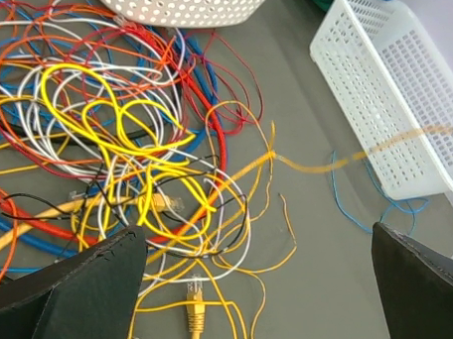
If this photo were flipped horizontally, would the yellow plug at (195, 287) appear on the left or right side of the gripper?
Right.
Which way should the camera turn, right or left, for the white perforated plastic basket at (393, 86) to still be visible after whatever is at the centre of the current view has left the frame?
Right.
